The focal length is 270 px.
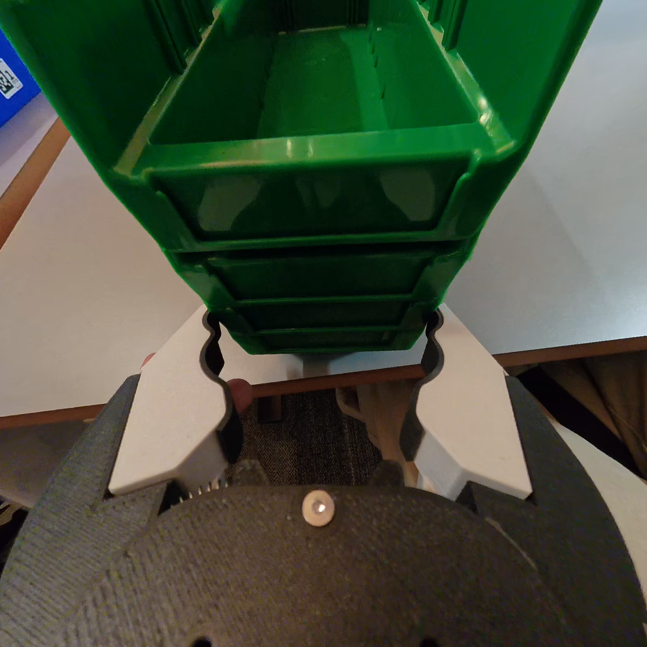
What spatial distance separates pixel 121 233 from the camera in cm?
26.0

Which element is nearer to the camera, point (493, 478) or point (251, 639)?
point (251, 639)

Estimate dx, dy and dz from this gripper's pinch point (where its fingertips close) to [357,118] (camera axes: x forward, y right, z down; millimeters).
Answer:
(39, 24, -130)

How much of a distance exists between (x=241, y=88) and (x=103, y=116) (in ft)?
0.40

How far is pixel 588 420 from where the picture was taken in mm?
315

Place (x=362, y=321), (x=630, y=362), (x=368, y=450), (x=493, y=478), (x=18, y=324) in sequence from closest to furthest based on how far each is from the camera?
(x=493, y=478)
(x=362, y=321)
(x=18, y=324)
(x=630, y=362)
(x=368, y=450)

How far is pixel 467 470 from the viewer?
0.197 feet

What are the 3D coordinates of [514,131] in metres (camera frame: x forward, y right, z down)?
(0.062, 0.044, -0.044)

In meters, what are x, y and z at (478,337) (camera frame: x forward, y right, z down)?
(0.186, 0.107, 0.009)

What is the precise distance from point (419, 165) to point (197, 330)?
0.298ft

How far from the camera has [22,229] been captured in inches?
10.71

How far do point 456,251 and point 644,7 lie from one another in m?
0.72

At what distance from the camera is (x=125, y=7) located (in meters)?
0.07

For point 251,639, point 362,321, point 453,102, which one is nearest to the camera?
point 251,639

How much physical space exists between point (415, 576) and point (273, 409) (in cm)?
89.3

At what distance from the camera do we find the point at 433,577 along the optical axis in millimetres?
42

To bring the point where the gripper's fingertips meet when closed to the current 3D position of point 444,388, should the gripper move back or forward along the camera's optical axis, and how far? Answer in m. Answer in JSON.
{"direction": "back", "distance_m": 0.073}

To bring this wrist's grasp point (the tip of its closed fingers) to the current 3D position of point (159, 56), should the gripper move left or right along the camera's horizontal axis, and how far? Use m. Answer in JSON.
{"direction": "left", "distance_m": 0.052}

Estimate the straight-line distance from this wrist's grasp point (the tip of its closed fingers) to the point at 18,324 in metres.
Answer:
0.25

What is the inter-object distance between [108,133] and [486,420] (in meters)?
0.12

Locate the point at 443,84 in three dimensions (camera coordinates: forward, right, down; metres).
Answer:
(0.091, 0.040, -0.080)

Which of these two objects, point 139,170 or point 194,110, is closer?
point 139,170

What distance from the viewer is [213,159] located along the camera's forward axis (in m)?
0.06

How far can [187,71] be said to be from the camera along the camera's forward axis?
0.308 ft

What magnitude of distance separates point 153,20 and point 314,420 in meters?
0.88

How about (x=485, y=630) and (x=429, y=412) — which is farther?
(x=429, y=412)

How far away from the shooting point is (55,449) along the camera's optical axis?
31.2 cm
